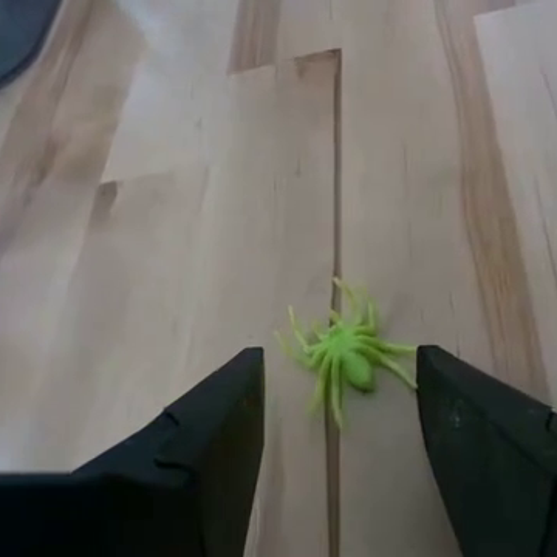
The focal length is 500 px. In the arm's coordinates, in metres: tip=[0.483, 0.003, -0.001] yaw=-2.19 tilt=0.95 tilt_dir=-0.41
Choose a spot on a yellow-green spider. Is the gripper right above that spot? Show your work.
Yellow-green spider: pixel (342, 348)
Spot straight below the gripper: (348, 378)
Gap right in the picture ≈ -0.001 m
Gap up in the picture ≈ 0.008 m
Picture right, in the arm's axes = (cos(yaw), sin(yaw)) = (cos(-2.19), sin(-2.19)) = (-0.580, -0.814)
Picture up, in the arm's axes = (-sin(yaw), cos(yaw)) = (0.814, -0.580)
Move = gap right × picture right + gap up × picture up = -0.001 × (-0.580, -0.814) + 0.008 × (0.814, -0.580) = (0.007, -0.004) m
Goal = tip + move = (0.483, 0.003) + (0.007, -0.004) = (0.490, -0.001) m
Distance to move = √(0.007² + (-0.004)²) = 0.008 m
Lined up (within 0.02 m)? 0.008 < 0.02, so yes
